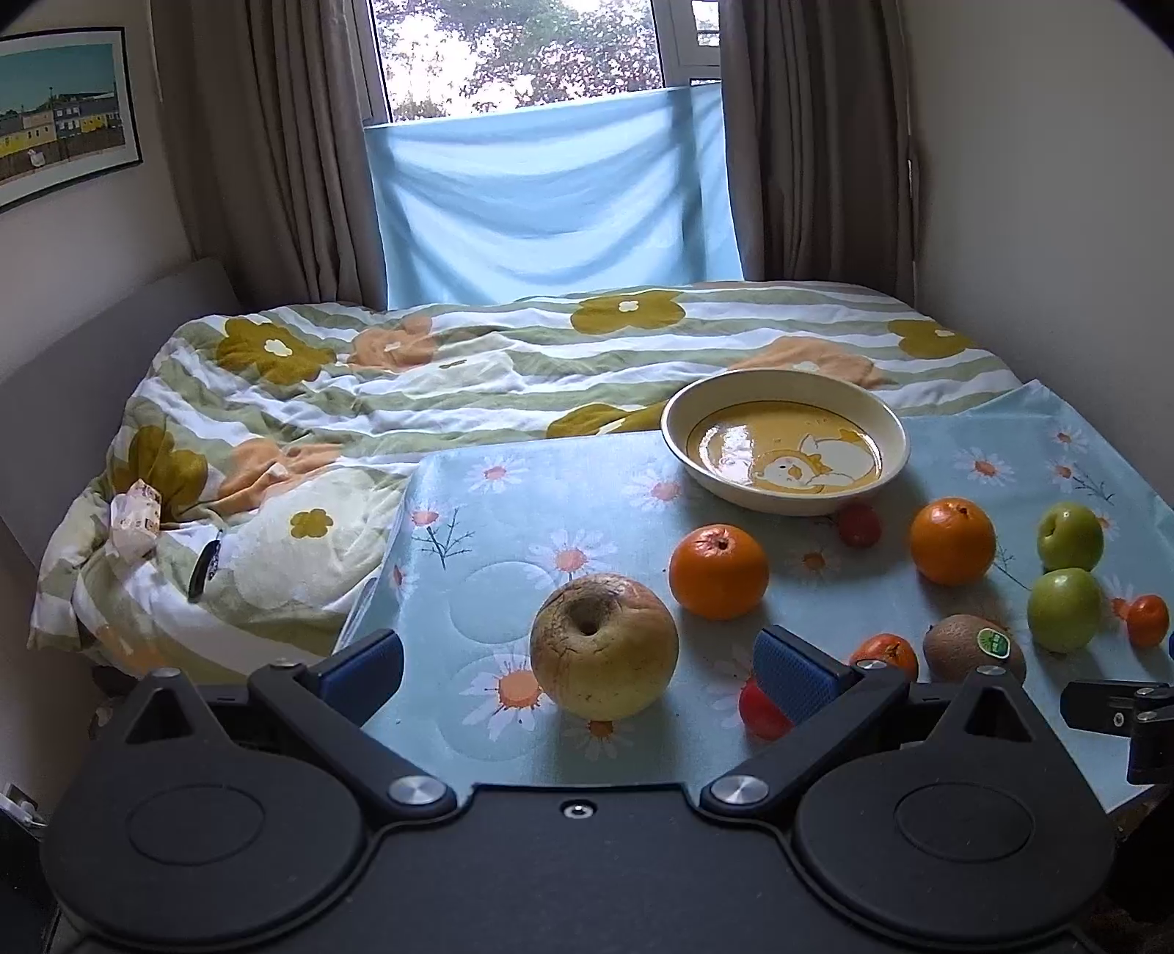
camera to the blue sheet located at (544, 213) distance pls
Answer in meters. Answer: 1.522 meters
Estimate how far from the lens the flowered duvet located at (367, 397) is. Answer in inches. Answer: 42.6 inches
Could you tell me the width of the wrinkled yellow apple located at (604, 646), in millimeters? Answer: 70 millimeters
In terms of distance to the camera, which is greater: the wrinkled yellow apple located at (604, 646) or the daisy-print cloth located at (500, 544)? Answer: the daisy-print cloth
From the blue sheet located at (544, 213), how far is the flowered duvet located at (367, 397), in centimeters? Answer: 87.6 centimeters
